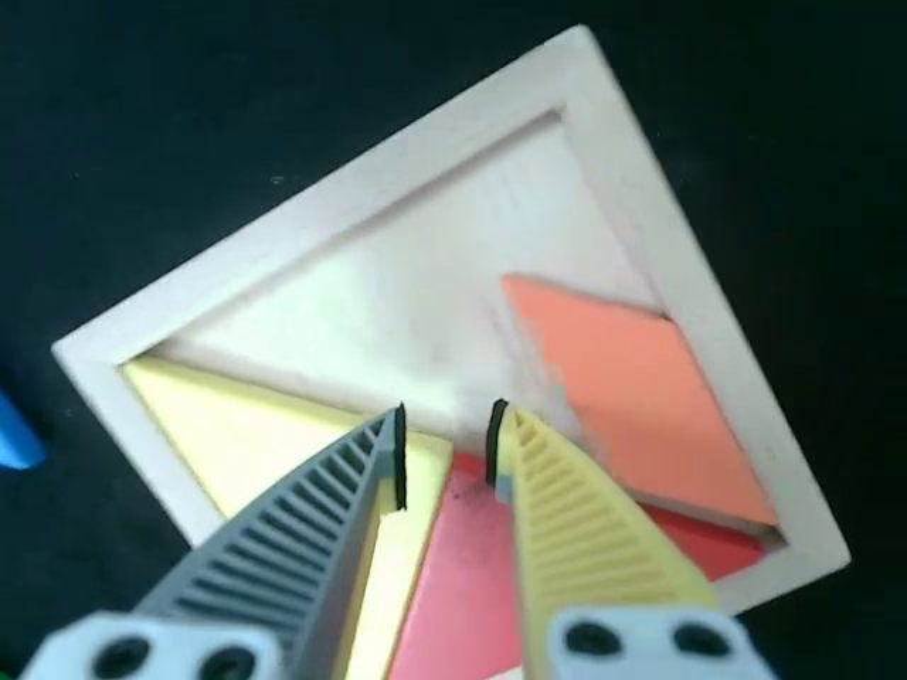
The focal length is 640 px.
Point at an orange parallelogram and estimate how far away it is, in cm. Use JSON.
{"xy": [625, 398], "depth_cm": 13.2}
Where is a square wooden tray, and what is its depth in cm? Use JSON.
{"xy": [693, 298], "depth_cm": 12.7}
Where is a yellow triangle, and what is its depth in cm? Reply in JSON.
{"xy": [269, 438], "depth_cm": 13.5}
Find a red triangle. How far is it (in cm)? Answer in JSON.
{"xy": [454, 595], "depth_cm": 13.9}
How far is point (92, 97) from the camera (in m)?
0.129
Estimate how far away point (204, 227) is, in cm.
13.3
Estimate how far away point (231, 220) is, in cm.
13.2
